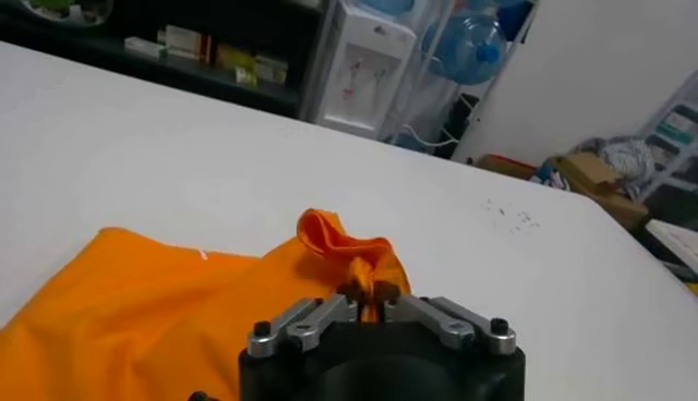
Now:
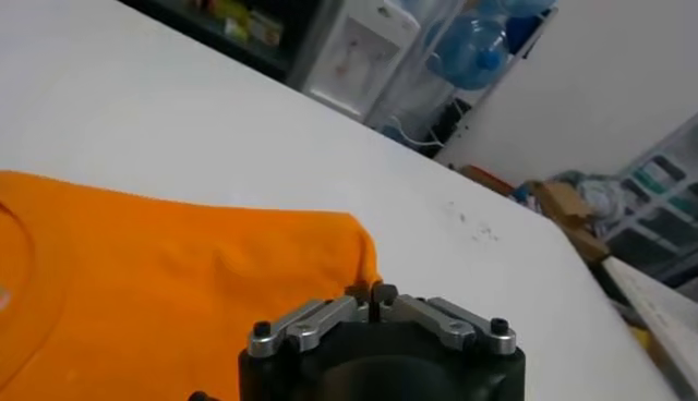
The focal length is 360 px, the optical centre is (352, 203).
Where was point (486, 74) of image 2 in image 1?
[488, 66]
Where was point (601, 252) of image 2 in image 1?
[640, 214]
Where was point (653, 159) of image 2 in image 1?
[674, 110]
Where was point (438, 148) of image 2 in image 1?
[455, 145]
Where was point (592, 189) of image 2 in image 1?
[617, 152]
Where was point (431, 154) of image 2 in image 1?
[448, 153]
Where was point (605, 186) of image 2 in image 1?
[630, 147]
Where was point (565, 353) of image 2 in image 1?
[629, 319]
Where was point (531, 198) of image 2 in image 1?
[556, 175]
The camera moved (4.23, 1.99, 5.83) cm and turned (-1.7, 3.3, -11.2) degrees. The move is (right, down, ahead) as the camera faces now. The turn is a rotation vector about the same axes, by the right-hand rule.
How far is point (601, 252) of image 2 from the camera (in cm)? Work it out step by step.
Same point in image 1: (640, 214)
Lens distortion: small
With the camera's turn undone = (640, 214) rotated by (1.7, -3.3, 11.2) degrees = (601, 254)
Parallax in y = 254 - 252 = 2 px, too small to triangulate
Estimated depth ≈ 207.7 cm
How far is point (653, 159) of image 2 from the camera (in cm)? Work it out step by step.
Same point in image 1: (674, 110)
Lens distortion: small
With the camera's turn undone = (674, 110) rotated by (1.7, -3.3, 11.2) degrees = (652, 163)
Parallax in y = 163 - 159 = 4 px, too small to triangulate
Estimated depth ≈ 216.6 cm
